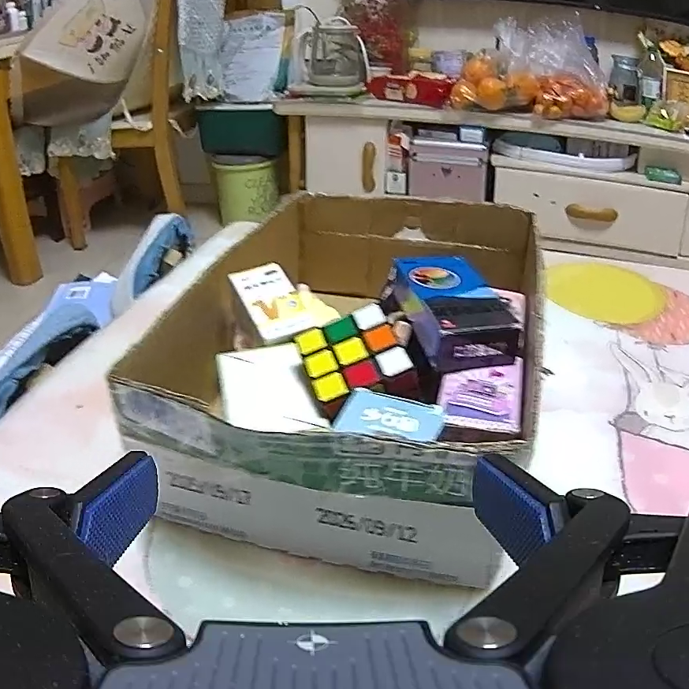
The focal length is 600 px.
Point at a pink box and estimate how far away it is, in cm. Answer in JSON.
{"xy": [462, 181], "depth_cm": 145.6}
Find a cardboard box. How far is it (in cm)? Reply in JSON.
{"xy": [361, 501], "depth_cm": 25.6}
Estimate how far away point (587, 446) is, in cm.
37.1
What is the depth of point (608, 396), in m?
0.415
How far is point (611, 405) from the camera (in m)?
0.405
